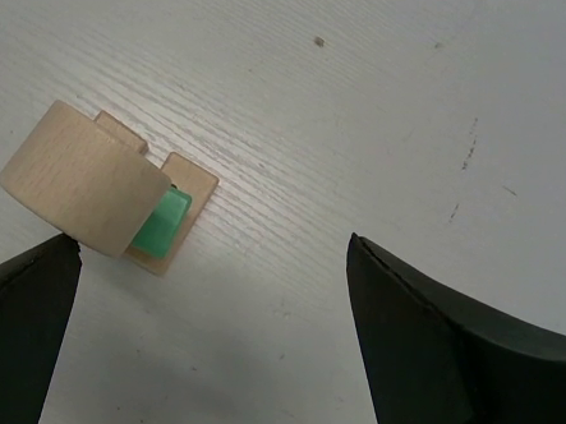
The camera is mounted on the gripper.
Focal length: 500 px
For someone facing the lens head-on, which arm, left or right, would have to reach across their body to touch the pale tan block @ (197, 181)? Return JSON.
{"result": "left"}
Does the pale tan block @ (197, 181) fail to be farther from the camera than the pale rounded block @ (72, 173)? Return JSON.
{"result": "no"}
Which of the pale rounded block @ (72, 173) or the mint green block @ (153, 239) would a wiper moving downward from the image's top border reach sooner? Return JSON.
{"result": "the pale rounded block"}
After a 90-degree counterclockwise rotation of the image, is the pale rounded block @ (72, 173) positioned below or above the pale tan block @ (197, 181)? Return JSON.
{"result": "below"}
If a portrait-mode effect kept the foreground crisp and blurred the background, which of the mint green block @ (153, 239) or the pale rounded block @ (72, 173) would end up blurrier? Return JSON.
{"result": "the mint green block"}
